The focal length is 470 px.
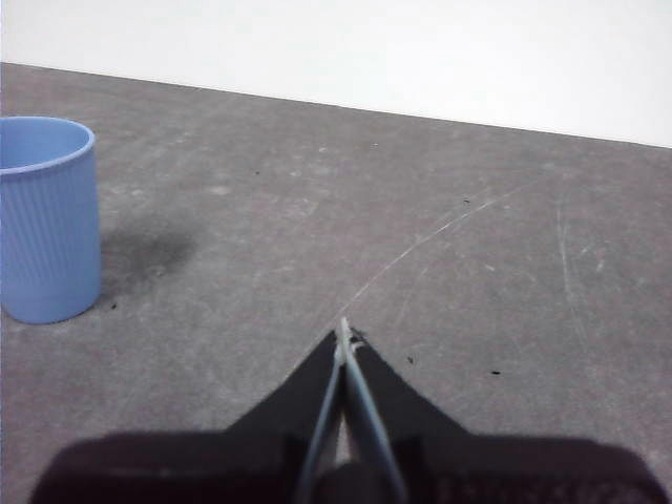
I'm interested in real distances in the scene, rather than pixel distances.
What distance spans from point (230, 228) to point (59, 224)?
156mm

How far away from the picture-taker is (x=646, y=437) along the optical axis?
26.0cm

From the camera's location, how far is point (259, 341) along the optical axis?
0.967ft

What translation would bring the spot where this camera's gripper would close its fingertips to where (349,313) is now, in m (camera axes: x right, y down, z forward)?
(0.003, 0.017, 0.190)

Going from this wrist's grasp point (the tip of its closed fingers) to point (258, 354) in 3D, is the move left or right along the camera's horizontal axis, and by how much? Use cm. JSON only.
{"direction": "left", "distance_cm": 5.2}

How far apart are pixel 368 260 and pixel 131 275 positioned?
0.574 feet

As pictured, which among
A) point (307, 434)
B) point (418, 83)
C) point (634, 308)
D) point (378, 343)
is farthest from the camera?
point (418, 83)

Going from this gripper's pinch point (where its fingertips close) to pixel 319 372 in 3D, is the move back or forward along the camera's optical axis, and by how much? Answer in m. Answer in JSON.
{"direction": "back", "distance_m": 0.032}

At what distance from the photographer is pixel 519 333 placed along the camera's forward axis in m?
0.321

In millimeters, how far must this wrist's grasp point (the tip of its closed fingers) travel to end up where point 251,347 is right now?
170

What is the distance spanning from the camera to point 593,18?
0.619m

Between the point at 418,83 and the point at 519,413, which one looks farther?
the point at 418,83

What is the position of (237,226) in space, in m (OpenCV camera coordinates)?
(-0.091, -0.021, 0.404)

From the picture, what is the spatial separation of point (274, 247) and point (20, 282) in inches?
6.78

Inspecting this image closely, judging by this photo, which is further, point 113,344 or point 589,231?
point 589,231

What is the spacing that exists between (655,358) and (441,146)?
0.374 meters

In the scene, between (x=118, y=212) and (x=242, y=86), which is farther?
(x=242, y=86)

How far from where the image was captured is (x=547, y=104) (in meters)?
0.684

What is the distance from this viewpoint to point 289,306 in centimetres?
32.5

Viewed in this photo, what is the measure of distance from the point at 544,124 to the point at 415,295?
48.0 cm

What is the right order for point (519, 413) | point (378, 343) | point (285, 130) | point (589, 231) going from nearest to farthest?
point (519, 413) < point (378, 343) < point (589, 231) < point (285, 130)

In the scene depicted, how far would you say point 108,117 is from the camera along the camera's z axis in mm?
590

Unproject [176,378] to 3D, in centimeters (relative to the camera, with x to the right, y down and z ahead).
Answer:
(-9.3, 7.1, 26.5)

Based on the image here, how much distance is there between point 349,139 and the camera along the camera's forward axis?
1.990 ft

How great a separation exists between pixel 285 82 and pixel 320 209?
13.96 inches

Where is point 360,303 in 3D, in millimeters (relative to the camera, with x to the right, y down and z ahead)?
(12, 38, 334)

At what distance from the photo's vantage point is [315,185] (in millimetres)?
484
